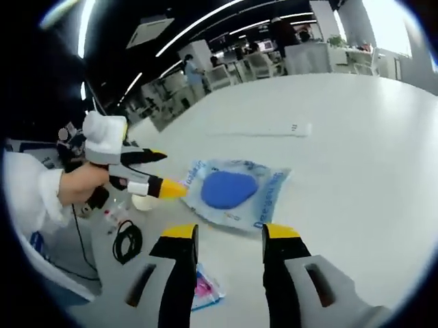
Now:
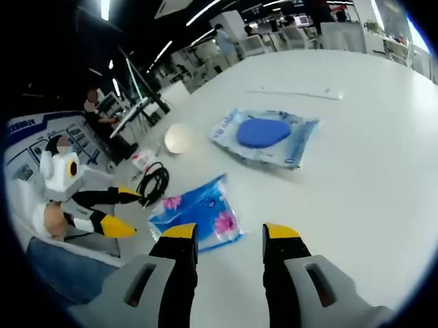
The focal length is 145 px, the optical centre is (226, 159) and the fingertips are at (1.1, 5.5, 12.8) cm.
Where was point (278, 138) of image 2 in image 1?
[244, 196]
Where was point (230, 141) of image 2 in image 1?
[196, 201]
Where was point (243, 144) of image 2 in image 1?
[209, 205]
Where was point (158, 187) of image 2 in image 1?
[133, 246]
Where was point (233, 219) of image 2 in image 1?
[210, 285]
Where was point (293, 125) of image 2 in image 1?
[260, 179]
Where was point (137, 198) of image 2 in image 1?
[115, 256]
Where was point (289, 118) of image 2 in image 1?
[255, 170]
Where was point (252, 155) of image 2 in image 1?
[219, 218]
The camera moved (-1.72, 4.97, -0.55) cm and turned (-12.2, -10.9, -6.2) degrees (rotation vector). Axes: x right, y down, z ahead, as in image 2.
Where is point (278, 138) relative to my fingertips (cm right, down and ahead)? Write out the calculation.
In image 1: (244, 196)
Lens distortion: too large to triangulate
Estimated depth: about 21.4 cm
Right of the camera: about 8.0 cm
Down from the camera: about -3.3 cm
From the fingertips = (right, down, depth) - fingertips = (8.0, -3.3, 21.4) - (1.1, 5.5, 12.8) = (6.9, -8.8, 8.6) cm
Is that point where the fingertips would close? no
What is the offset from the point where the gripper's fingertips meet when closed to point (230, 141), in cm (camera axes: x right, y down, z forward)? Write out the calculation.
In image 1: (196, 201)
Lens distortion: small
Corrected for the turn = (196, 201) rotated by (12.2, 10.9, 6.2) degrees = (222, 167)
Parallax in y = 167 - 141 = 26 px
Pixels from centre = 167 - 159 = 8 px
Depth = (focal length * move down - pixels from centre * move ahead) / parallax = (145 * 4.97 - 8 * (-0.55)) / 26 = (720.65 - (-4.4)) / 26 = 725.05 / 26 = 27.9 cm
Right of the camera = (x - centre x) * depth / focal length = (230 - 226) * 27.9 / 145 = 0.8 cm
Down from the camera = (y - centre y) * depth / focal length = (141 - 159) * 27.9 / 145 = -3.5 cm
From the fingertips = (right, down, depth) - fingertips = (0.8, -3.5, 27.9) - (1.1, 5.5, 12.8) = (-0.3, -9.0, 15.1) cm
Is that point where the fingertips would close? no
